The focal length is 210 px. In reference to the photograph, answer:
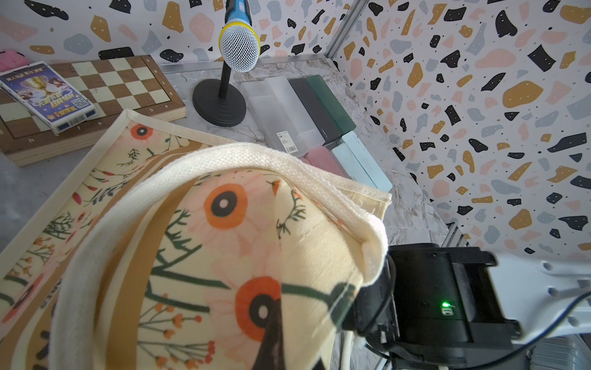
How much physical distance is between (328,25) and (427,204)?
639 millimetres

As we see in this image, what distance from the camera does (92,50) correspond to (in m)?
0.37

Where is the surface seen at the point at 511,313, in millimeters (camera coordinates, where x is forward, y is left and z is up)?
(144, -153, -78)

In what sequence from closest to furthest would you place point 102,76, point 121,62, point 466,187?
1. point 102,76
2. point 121,62
3. point 466,187

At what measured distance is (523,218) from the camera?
0.60 metres

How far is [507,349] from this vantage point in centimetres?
13.4

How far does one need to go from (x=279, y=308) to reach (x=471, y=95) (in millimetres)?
767

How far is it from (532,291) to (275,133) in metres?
0.44

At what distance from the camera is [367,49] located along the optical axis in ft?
2.29

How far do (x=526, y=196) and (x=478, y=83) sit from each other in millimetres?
327

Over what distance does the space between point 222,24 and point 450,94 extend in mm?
642

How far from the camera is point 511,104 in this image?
1.754 ft

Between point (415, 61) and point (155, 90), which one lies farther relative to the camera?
point (415, 61)

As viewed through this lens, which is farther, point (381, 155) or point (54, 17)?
point (381, 155)

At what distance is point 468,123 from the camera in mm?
605

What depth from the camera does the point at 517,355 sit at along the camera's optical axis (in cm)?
13.7

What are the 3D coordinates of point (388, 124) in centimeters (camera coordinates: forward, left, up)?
(74.6, -34.8, 23.1)

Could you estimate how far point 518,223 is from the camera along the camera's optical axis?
0.62 m

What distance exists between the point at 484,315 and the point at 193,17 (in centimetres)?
60.7

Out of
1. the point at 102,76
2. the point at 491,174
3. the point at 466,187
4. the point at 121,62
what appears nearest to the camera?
the point at 102,76

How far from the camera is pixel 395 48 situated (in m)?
0.65

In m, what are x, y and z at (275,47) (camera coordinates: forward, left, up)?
(0.618, 0.049, 0.407)
